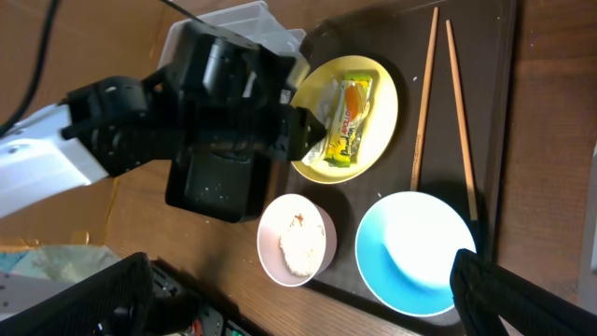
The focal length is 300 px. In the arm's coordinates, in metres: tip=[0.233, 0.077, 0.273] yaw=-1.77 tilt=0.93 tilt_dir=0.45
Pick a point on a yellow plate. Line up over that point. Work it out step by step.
Yellow plate: at (320, 173)
Where the gripper would land: (473, 258)
Offset right in the picture ≈ -0.180 m
Offset up in the picture ≈ 0.116 m
Picture right, in the arm's axes = (cos(yaw), sin(yaw)) = (cos(-1.77), sin(-1.77)) = (-0.198, -0.980)
Picture up, in the arm's axes = (-sin(yaw), cos(yaw)) = (0.980, -0.198)
Move = offset right · picture right + offset up · picture up = -0.180 · (-0.198, -0.980) + 0.116 · (0.980, -0.198) = (0.149, 0.153) m
Target = tip + move = (0.233, 0.077) + (0.149, 0.153) = (0.382, 0.230) m
Distance to move = √(0.149² + 0.153²) = 0.214 m
Lined up before moving (within 0.02 m)? 0.214 ≥ 0.02, so no
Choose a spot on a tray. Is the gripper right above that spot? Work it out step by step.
Tray: at (382, 33)
Where the gripper would land: (473, 258)
Offset right in the picture ≈ -0.071 m
Offset up in the picture ≈ 0.300 m
Picture right, in the arm's axes = (cos(yaw), sin(yaw)) = (cos(-1.77), sin(-1.77)) = (-0.198, -0.980)
Picture up, in the arm's axes = (-sin(yaw), cos(yaw)) = (0.980, -0.198)
Move = offset right · picture right + offset up · picture up = -0.071 · (-0.198, -0.980) + 0.300 · (0.980, -0.198) = (0.308, 0.010) m
Target = tip + move = (0.233, 0.077) + (0.308, 0.010) = (0.541, 0.087) m
Distance to move = √(0.308² + 0.010²) = 0.308 m
Lined up (within 0.02 m)? 0.308 ≥ 0.02, so no
